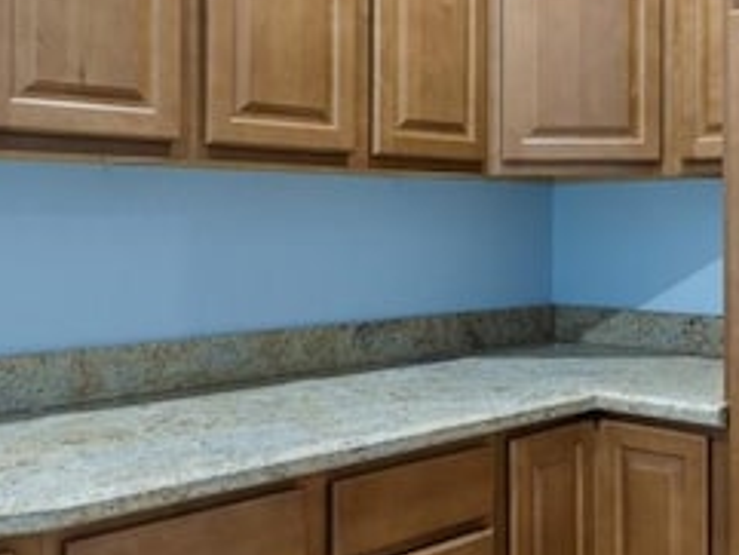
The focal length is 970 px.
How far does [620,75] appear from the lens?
2355 mm

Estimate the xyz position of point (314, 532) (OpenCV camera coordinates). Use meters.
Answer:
(-0.08, 0.42, 1.65)

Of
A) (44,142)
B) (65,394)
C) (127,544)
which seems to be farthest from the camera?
(65,394)

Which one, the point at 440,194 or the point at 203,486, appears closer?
the point at 203,486

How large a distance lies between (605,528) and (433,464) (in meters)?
0.52

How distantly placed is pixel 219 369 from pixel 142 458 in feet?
2.23

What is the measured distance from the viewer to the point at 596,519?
2090 millimetres

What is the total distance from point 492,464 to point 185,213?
0.88 m

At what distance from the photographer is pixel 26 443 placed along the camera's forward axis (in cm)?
170

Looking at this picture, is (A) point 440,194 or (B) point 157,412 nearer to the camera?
(B) point 157,412

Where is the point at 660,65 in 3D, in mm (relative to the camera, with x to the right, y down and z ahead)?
(731, -528, 2347)

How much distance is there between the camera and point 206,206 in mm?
2247

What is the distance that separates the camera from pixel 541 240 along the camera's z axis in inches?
117

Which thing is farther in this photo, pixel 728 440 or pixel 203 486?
pixel 728 440

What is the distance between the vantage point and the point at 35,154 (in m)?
1.72

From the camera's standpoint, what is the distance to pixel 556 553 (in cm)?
204

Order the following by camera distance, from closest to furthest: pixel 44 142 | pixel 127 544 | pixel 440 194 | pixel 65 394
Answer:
1. pixel 127 544
2. pixel 44 142
3. pixel 65 394
4. pixel 440 194

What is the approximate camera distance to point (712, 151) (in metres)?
2.27

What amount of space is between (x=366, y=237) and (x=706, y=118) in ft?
2.98

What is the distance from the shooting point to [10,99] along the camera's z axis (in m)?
1.65

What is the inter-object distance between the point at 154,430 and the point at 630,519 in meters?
1.01

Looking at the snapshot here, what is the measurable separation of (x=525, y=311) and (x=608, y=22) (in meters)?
0.92

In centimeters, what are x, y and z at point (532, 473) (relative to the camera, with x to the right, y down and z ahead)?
(34, 40, 198)
